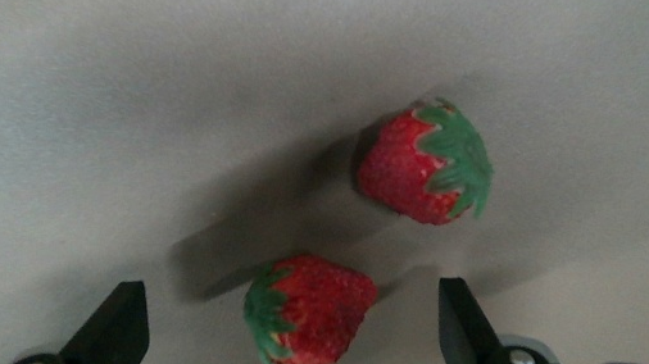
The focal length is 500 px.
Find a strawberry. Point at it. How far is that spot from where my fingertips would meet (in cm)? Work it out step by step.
Where the fingertips would meet: pixel (293, 290), depth ≈ 16.4 cm
Strawberry: pixel (307, 303), depth ≈ 13.9 cm
Forward = object depth − fingertip depth = 13.9 − 16.4 = -2.5 cm
Right of the fingertips ≈ 0.5 cm
Down from the fingertips ≈ -0.6 cm
Straight-line distance = √(forward² + right² + down²) = √((-2.5)² + 0.5² + (-0.6)²) = 2.6 cm
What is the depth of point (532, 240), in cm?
15.3
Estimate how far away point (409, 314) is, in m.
0.158
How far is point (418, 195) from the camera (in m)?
0.123
